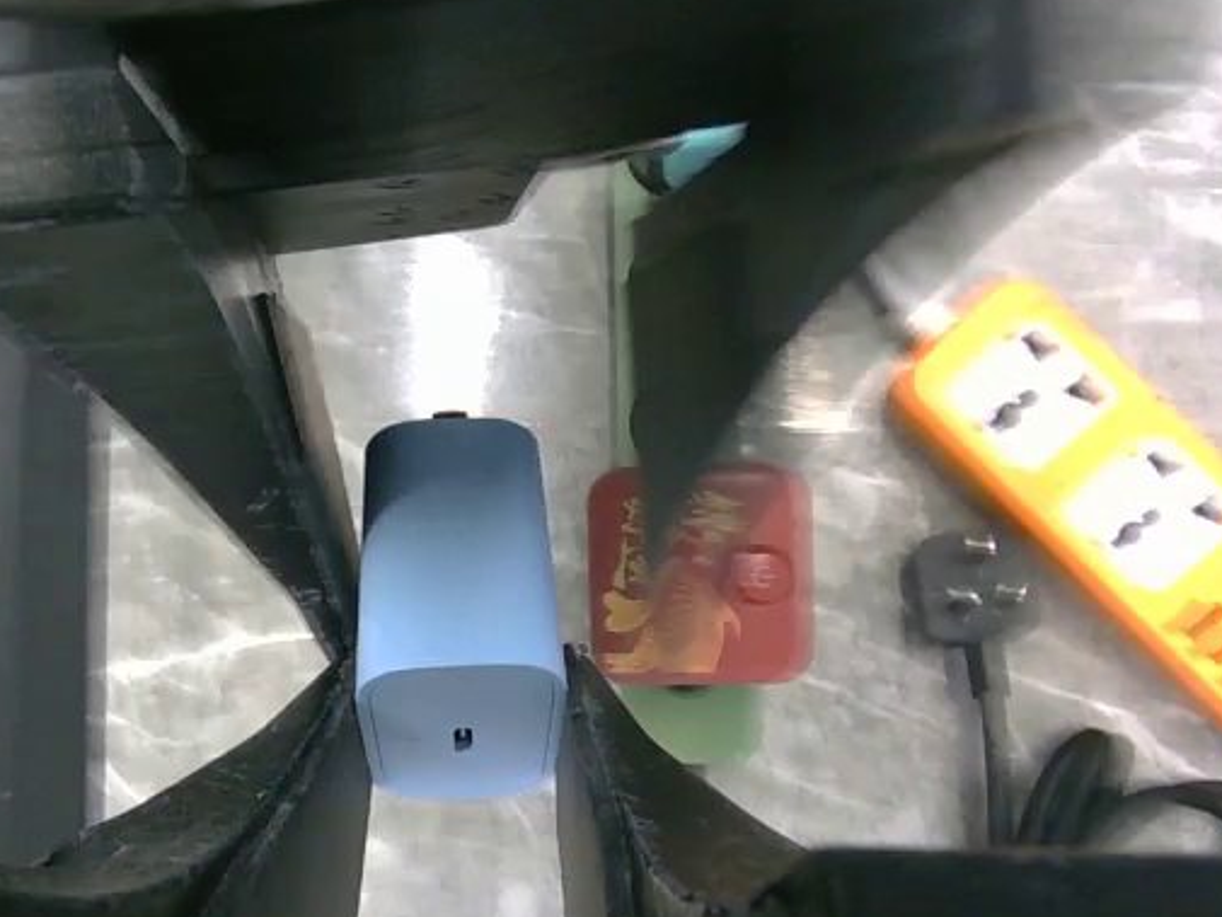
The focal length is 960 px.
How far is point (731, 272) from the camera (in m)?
0.12
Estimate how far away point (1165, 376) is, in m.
0.30
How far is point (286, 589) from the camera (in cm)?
13.9
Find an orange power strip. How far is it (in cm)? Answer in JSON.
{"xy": [1019, 395], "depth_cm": 28.5}
